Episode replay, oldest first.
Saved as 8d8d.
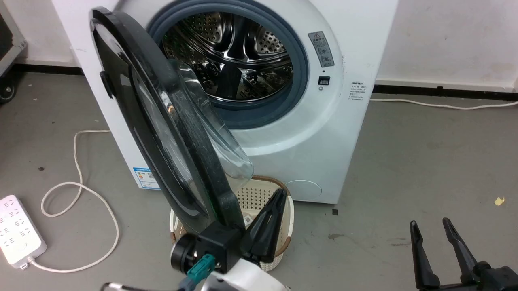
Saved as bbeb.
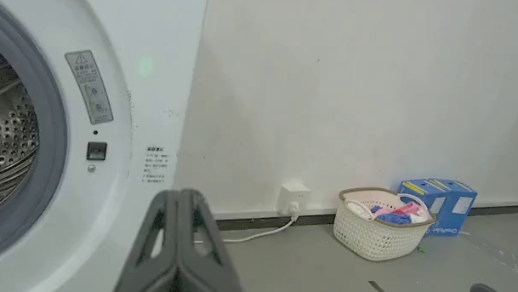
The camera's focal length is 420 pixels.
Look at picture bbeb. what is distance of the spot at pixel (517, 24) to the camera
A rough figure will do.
1.5 m.
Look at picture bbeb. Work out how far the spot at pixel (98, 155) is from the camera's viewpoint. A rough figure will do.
0.5 m.
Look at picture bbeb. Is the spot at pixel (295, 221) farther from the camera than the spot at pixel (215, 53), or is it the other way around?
The spot at pixel (295, 221).
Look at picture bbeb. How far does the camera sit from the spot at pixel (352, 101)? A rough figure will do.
1.4 m.
